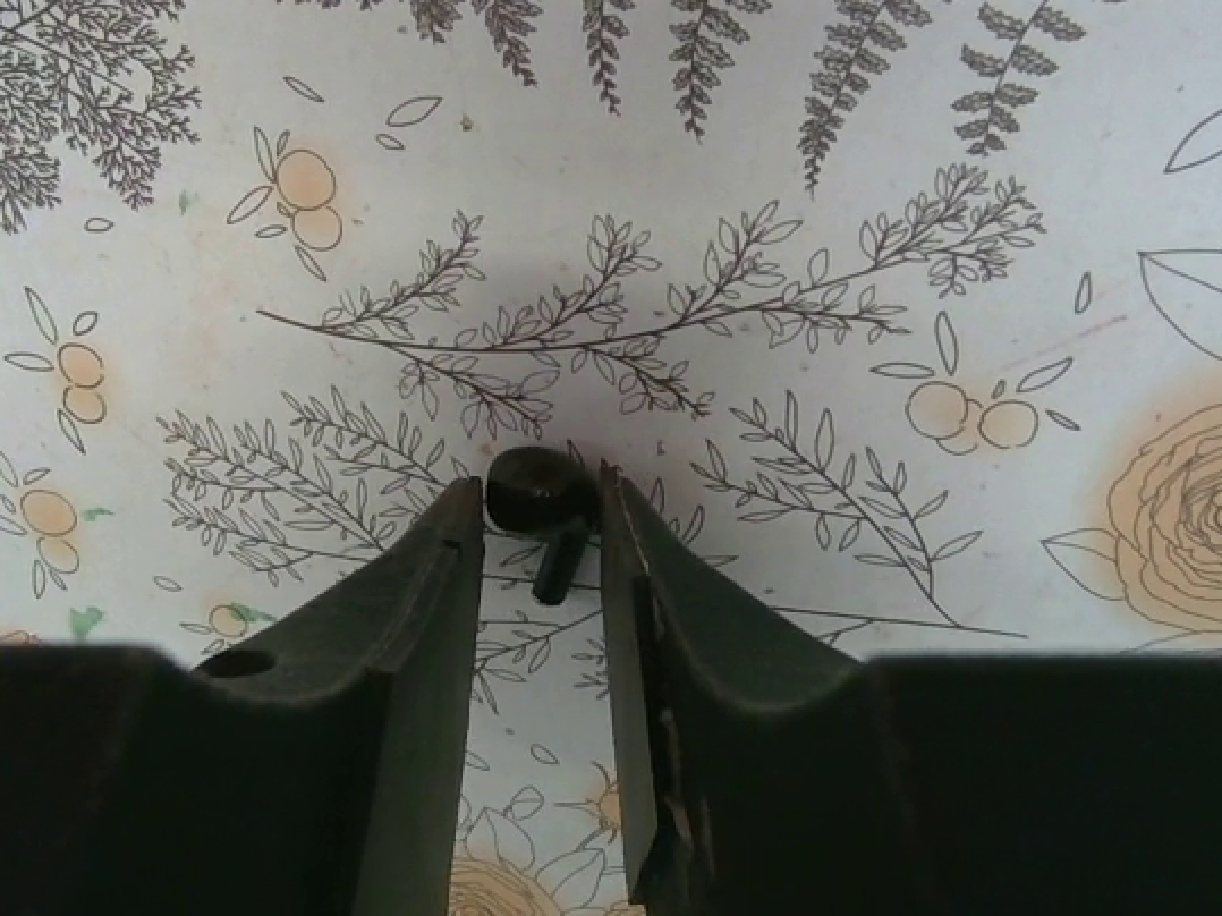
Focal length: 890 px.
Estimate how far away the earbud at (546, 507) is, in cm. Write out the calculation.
True size ≈ 2.3 cm
Endpoints: (513, 449), (578, 563)
Size in the image = √((578 − 513)² + (563 − 449)²) = 131 px
Distance = focal length × true size ÷ size in the image = 890 × 2.3 ÷ 131 = 15.6 cm
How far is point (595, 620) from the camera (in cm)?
16.2
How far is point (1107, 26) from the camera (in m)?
0.11
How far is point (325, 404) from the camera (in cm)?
15.8
